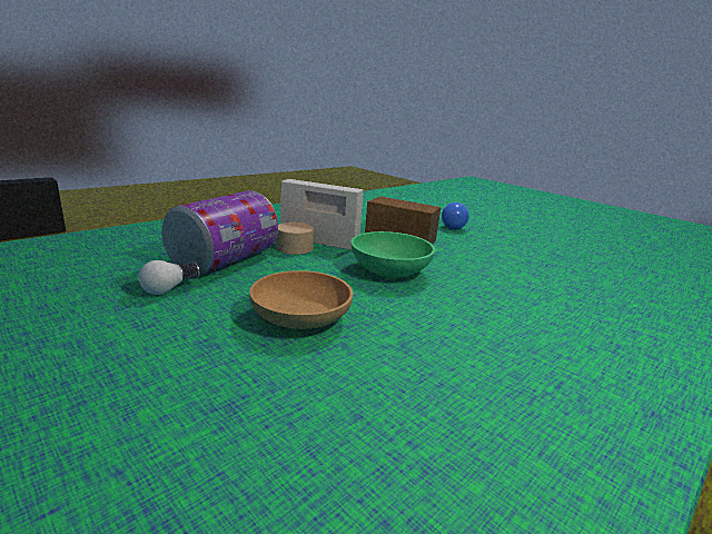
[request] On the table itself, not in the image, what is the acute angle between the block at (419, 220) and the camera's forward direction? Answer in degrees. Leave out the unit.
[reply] 65
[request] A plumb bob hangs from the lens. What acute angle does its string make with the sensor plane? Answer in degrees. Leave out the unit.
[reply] 22
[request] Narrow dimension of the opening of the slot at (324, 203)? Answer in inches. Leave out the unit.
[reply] 1.0
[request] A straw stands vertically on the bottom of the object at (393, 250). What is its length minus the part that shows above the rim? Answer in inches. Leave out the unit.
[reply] 1.2
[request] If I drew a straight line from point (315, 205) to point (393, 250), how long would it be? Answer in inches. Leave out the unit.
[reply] 4.9
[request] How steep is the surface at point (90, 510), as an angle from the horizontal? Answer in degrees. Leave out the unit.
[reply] 0
